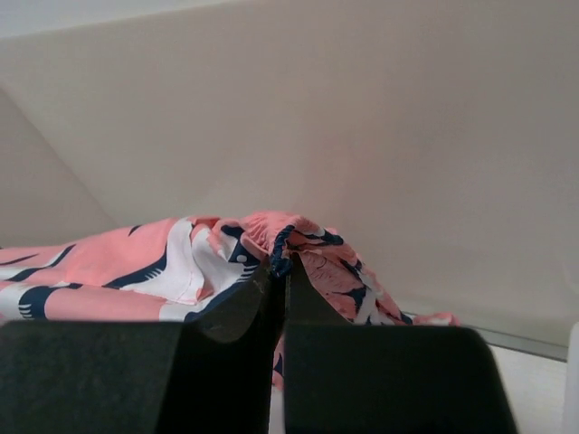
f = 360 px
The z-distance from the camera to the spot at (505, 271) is 0.490 m.
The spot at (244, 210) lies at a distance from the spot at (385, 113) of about 0.306 m.
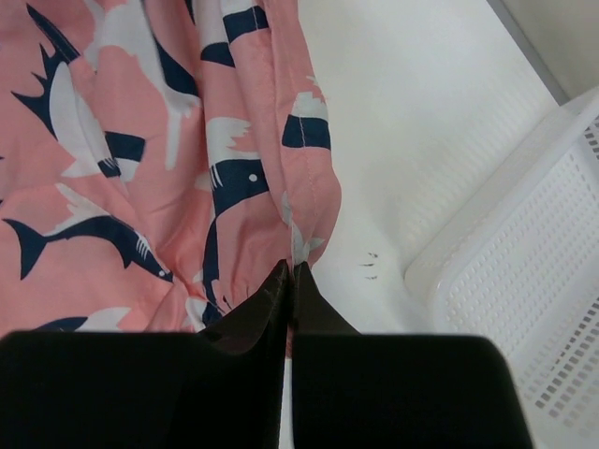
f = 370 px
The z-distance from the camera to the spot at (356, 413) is 0.030 m.
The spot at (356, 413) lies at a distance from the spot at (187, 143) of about 0.175 m.
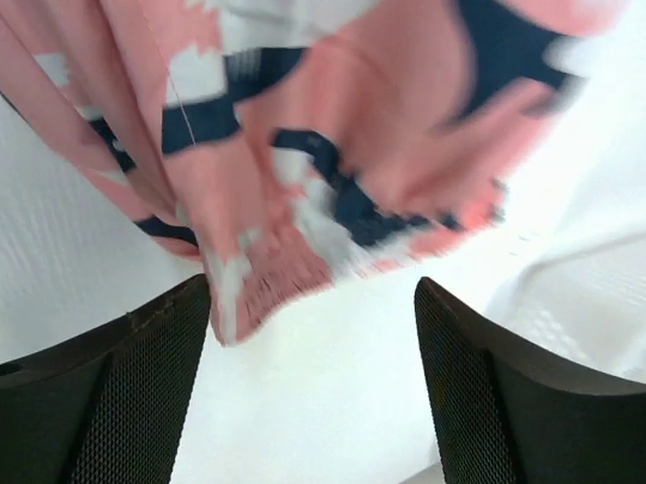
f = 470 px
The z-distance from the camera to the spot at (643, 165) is 0.367 m.
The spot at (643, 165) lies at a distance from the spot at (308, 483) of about 0.380 m.
